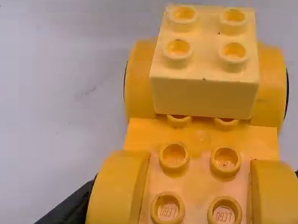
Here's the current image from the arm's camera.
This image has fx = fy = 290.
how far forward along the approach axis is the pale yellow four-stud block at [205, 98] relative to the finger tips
Roughly 9 mm ahead of the tips.
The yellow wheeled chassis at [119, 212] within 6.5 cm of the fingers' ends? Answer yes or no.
yes
